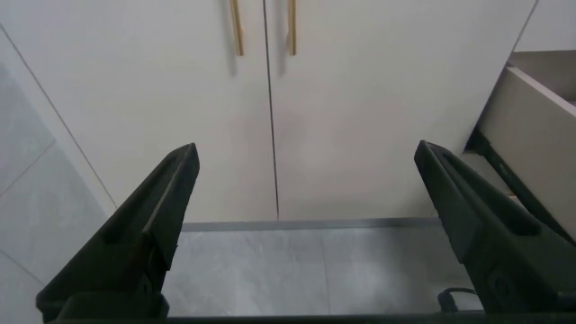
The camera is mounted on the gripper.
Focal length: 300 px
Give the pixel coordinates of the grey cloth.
I can't spot any grey cloth.
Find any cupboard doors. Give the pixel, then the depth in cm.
(269, 99), 52cm
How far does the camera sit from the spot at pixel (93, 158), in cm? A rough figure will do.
That's 61cm.
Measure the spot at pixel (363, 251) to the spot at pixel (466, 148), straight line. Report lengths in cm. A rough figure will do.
Somewhere around 38cm.
